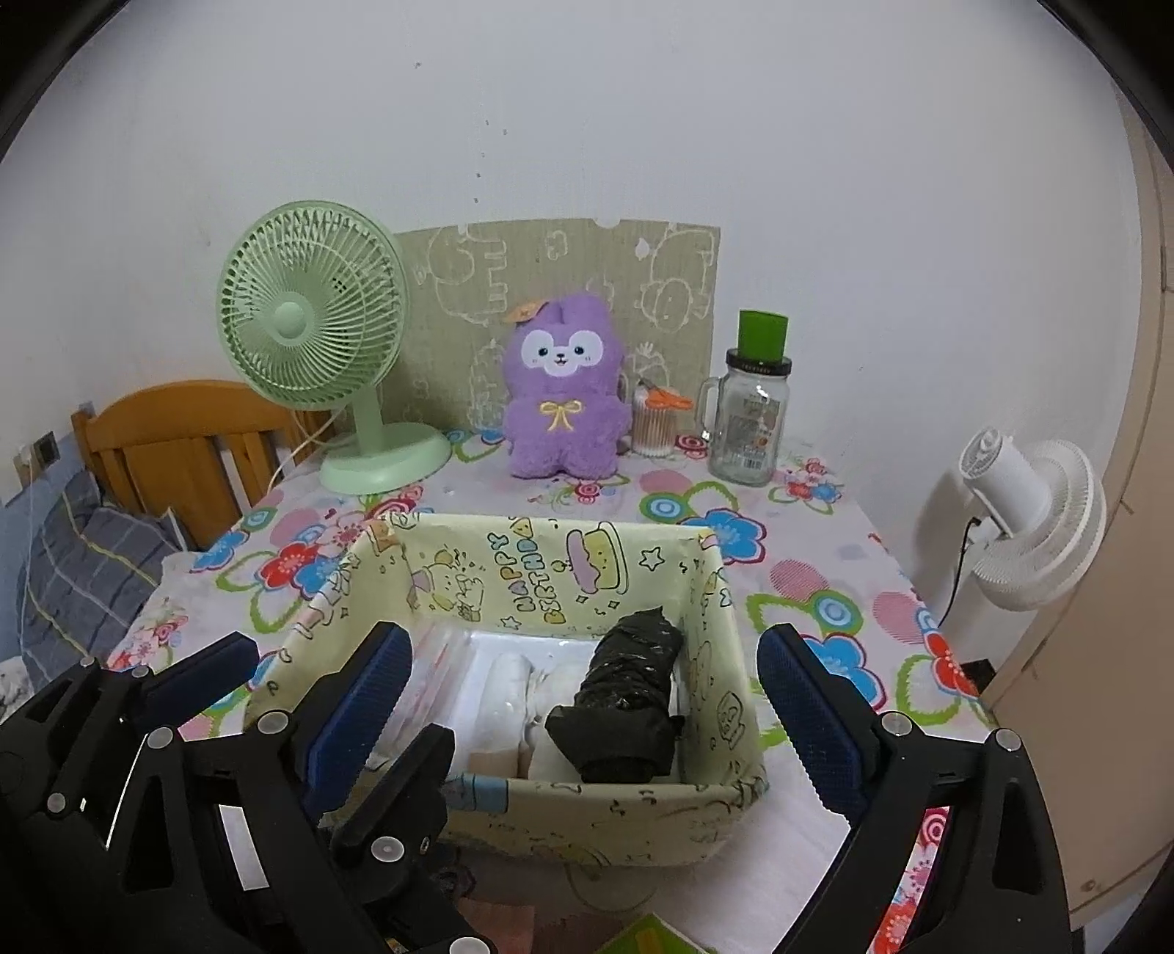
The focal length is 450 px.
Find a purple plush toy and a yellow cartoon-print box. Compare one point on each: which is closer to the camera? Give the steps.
Purple plush toy: at (569, 415), depth ≈ 46.7 cm
Yellow cartoon-print box: at (519, 574), depth ≈ 25.7 cm
Compare the depths: 25.7 < 46.7
Closer to the camera: yellow cartoon-print box
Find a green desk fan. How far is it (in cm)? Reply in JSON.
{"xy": [312, 303], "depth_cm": 32.2}
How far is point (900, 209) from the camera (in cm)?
40.6
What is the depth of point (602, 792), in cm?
11.8
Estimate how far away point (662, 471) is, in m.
0.508
